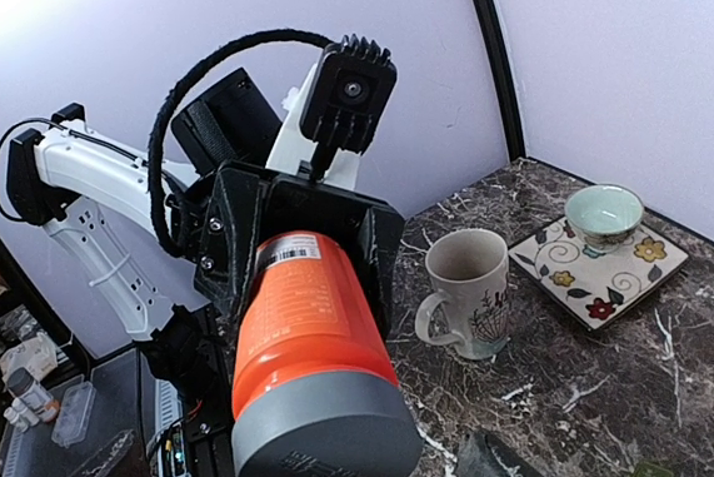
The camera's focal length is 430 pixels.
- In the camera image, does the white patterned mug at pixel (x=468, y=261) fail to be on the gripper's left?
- Yes.
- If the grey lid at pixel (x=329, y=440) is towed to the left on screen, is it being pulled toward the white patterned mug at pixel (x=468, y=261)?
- No.
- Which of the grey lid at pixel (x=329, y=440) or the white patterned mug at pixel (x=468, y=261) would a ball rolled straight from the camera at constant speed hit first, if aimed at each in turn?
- The grey lid.
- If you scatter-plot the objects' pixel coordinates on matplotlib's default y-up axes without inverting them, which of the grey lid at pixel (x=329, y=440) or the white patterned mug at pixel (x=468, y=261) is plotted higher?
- The grey lid.
